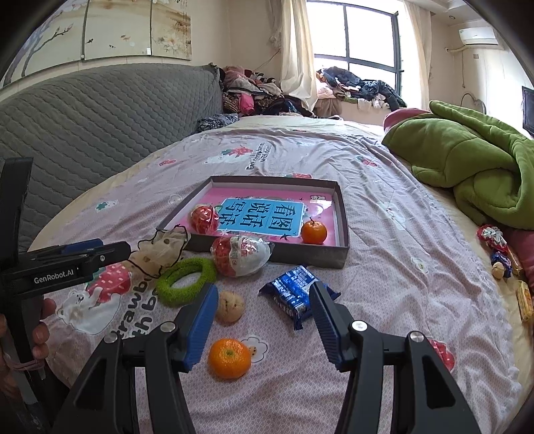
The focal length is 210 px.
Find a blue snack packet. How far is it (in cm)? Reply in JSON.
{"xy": [288, 289], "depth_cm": 21.4}
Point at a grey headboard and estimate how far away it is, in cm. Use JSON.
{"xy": [149, 106], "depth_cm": 83.0}
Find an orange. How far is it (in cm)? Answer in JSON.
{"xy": [229, 359], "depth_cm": 15.6}
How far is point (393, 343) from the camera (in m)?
0.066
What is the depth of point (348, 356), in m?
0.064
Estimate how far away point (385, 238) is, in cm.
30.6
